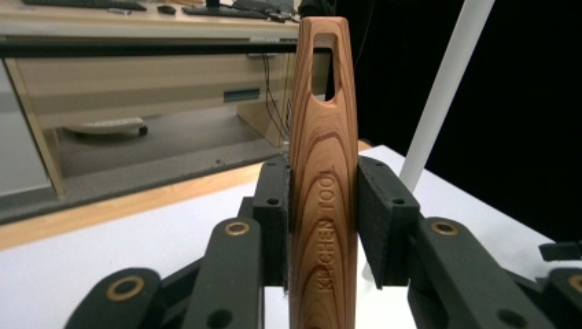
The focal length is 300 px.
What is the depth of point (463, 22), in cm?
22.5
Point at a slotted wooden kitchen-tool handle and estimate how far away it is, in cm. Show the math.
Pixel: (323, 170)
Edges: (293, 172), (356, 172)
Apparent span = 356 − 293 = 63 px
True span ≈ 2.0 cm
Depth = focal length × true span / apparent span = 300 × 2.0 / 63 = 9.5 cm
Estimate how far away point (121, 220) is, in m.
0.42
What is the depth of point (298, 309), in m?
0.10
